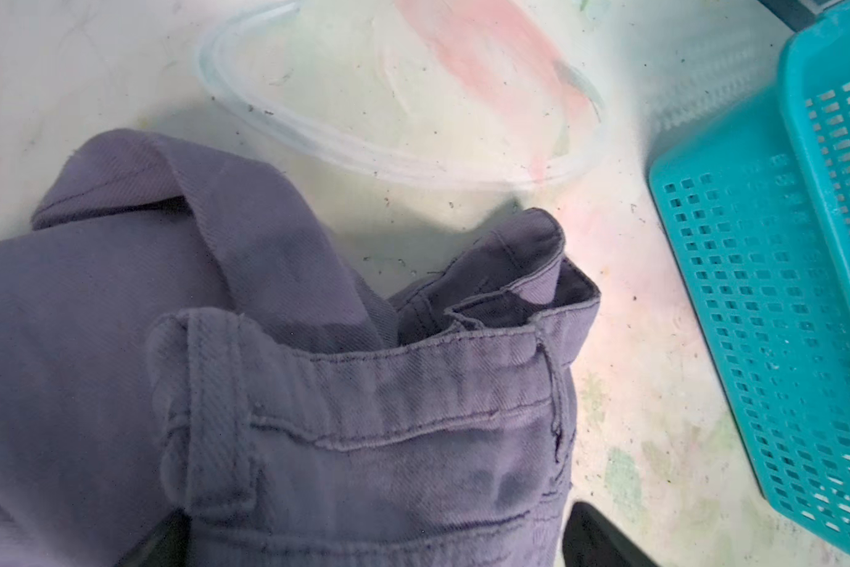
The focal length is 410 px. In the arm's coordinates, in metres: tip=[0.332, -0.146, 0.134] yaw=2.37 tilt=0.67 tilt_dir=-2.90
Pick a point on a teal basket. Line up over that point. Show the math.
Teal basket: at (828, 263)
Where the gripper would land: (281, 409)
Error right in the image: about 0.280 m
Error up in the image: about 0.068 m
Image right, in the arm's axes = (cos(yaw), sin(yaw)) = (cos(2.37), sin(2.37)) = (-0.717, 0.697)
Image up, in the arm's axes = (-sin(yaw), cos(yaw)) = (-0.697, -0.717)
Move = error right * image right + error up * image up = 0.280 * (-0.717, 0.697) + 0.068 * (-0.697, -0.717) = (-0.248, 0.146) m
New position = tip + move = (0.332, -0.146) + (-0.248, 0.146) = (0.084, 0.000) m
Distance to move = sqrt((-0.248)^2 + 0.146^2) = 0.288 m
Lined up before the move (within 0.02 m)? 0.288 >= 0.02, so no
